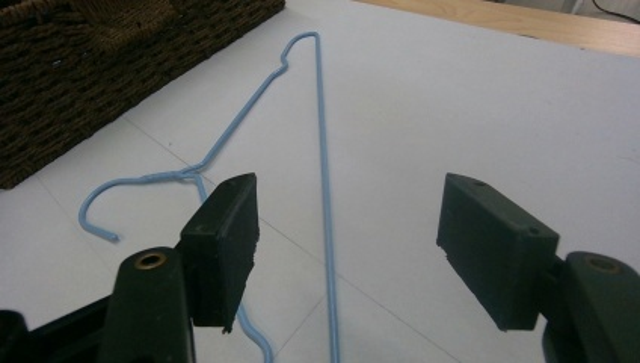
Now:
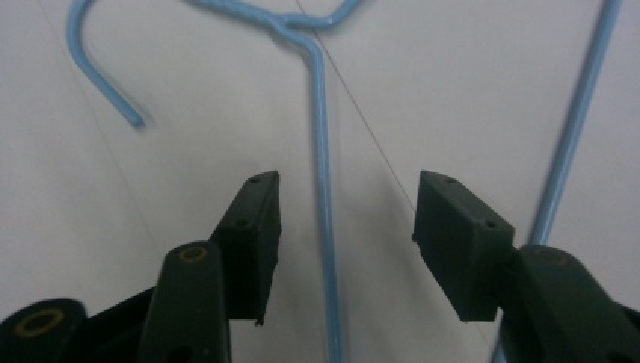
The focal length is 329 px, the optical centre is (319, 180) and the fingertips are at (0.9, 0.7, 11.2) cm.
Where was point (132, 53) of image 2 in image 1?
[111, 213]
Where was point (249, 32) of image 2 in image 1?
[168, 184]
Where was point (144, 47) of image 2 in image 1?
[117, 208]
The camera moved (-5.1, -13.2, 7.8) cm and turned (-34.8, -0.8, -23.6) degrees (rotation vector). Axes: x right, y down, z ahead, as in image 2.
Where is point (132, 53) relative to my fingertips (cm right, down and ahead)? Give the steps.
In image 1: (111, 213)
Lens distortion: small
Corrected for the turn = (111, 213) rotated by (34.8, 0.8, 23.6) degrees = (122, -111)
Shift in y = -111 − 53 = -164 px
Pixels from centre = -111 − 180 = -291 px
Depth = (focal length × move down − pixels from centre × move ahead) ÷ shift = (329 × (-13.2) − (-291) × 7.8) ÷ (-164) = (-4342.8 − (-2269.8)) ÷ (-164) = -2073 ÷ (-164) = 12.6 cm
Right of the camera = (x − centre x) × depth ÷ focal length = (132 − 319) × 12.6 ÷ 329 = -7.2 cm
Down from the camera = (y − centre y) × depth ÷ focal length = (53 − 180) × 12.6 ÷ 329 = -4.9 cm
Offset = (right, down, depth) − fingertips = (-7.2, -4.9, 12.6) − (0.9, 0.7, 11.2) = (-8.1, -5.6, 1.4) cm
Between the fingers? no
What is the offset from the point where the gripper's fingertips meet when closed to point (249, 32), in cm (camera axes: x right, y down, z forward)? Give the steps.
In image 1: (168, 184)
Lens distortion: small
Corrected for the turn = (168, 184) rotated by (34.8, 0.8, 23.6) degrees = (195, -122)
Shift in y = -122 − 32 = -154 px
Pixels from centre = -122 − 180 = -302 px
Depth = (focal length × move down − pixels from centre × move ahead) ÷ shift = (329 × (-13.2) − (-302) × 7.8) ÷ (-154) = (-4342.8 − (-2355.6)) ÷ (-154) = -1987.2 ÷ (-154) = 12.9 cm
Right of the camera = (x − centre x) × depth ÷ focal length = (249 − 319) × 12.9 ÷ 329 = -2.7 cm
Down from the camera = (y − centre y) × depth ÷ focal length = (32 − 180) × 12.9 ÷ 329 = -5.8 cm
Offset = (right, down, depth) − fingertips = (-2.7, -5.8, 12.9) − (0.9, 0.7, 11.2) = (-3.6, -6.5, 1.7) cm
Between the fingers? no
